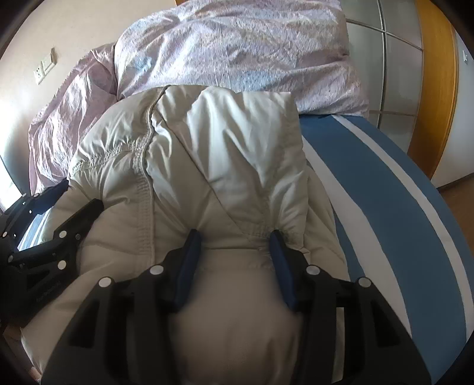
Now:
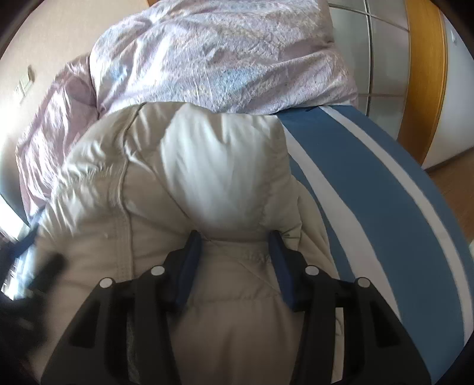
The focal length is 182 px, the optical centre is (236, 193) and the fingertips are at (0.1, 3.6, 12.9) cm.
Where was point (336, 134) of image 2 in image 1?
[345, 140]
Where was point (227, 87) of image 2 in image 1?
[246, 87]
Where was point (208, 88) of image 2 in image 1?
[228, 86]
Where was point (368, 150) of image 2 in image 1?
[375, 156]
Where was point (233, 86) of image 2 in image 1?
[252, 87]
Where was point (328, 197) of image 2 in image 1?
[339, 197]
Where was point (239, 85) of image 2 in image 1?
[257, 87]
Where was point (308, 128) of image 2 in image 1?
[321, 134]
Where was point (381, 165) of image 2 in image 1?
[387, 170]
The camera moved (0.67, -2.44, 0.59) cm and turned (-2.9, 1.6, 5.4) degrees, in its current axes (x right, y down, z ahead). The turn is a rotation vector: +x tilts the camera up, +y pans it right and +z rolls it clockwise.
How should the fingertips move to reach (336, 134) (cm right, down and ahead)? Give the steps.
Match in image 1: (345, 140)
Lens distortion: too large to triangulate
Depth ~ 25.7 cm
Right of the camera ~ 16.5 cm
Down from the camera ~ -9.9 cm
From the fingertips = (right, down, depth) - fingertips = (16.5, -9.9, 25.7) - (0.1, 3.6, 12.9) = (16.4, -13.5, 12.8) cm
Would the fingertips close on that exact spot? no
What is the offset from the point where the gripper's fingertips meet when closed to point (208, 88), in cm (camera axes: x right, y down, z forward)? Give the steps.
Match in image 1: (228, 86)
Lens distortion: significant, but it mostly cancels in the depth
Corrected for the turn = (228, 86) rotated by (2.9, -1.6, -5.4) degrees = (212, 74)
Shift in y = 74 - 88 = -14 px
Pixels from centre = 74 - 193 = -119 px
Depth = (focal length * move down - pixels from centre * move ahead) / shift = (182 * (-2.44) - (-119) * 0.59) / (-14) = (-444.08 - (-70.21)) / (-14) = -373.87 / (-14) = 26.7 cm
Right of the camera ~ -4.7 cm
Down from the camera ~ -17.8 cm
From the fingertips = (right, down, depth) - fingertips = (-4.7, -17.8, 26.7) - (0.1, 3.6, 12.9) = (-4.8, -21.4, 13.8) cm
Would the fingertips close on that exact spot? no
